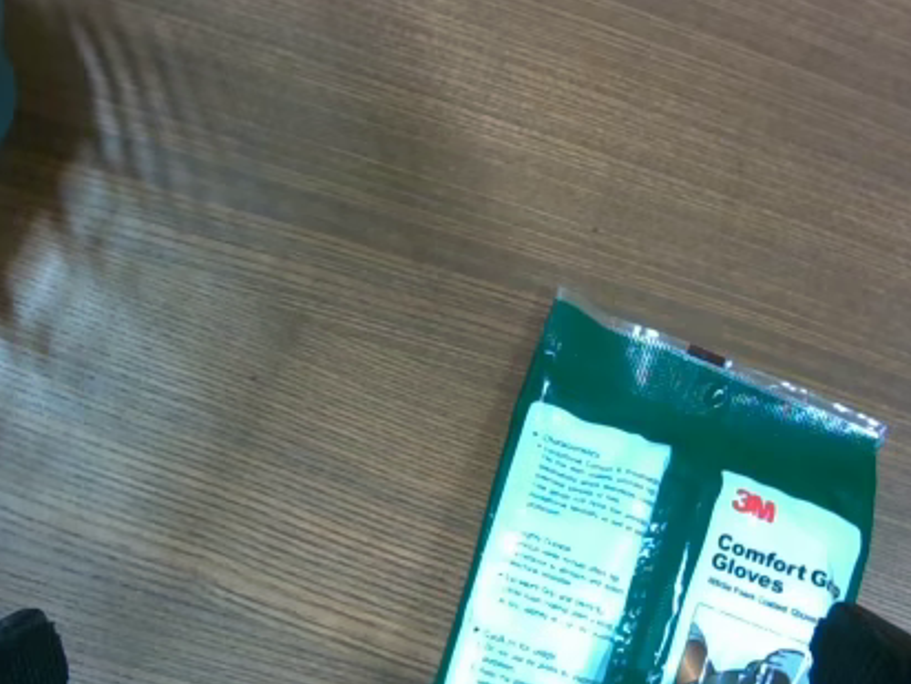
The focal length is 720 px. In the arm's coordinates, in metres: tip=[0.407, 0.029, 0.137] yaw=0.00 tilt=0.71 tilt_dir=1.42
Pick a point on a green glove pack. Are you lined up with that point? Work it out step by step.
Green glove pack: at (675, 539)
Spot straight below the gripper: (379, 603)
Error right in the image ≈ 0.097 m
Error up in the image ≈ 0.022 m
Image right, in the arm's axes = (cos(yaw), sin(yaw)) = (cos(0.00), sin(0.00)) = (1.000, 0.000)
Image up, in the arm's axes = (-sin(yaw), cos(yaw)) = (0.000, 1.000)
Move = error right × image right + error up × image up = 0.097 × (1.000, 0.000) + 0.022 × (0.000, 1.000) = (0.097, 0.022) m
Goal = tip + move = (0.407, 0.029) + (0.097, 0.022) = (0.504, 0.051) m
Distance to move = √(0.097² + 0.022²) = 0.099 m
Lined up (within 0.02 m)? 0.099 ≥ 0.02, so no
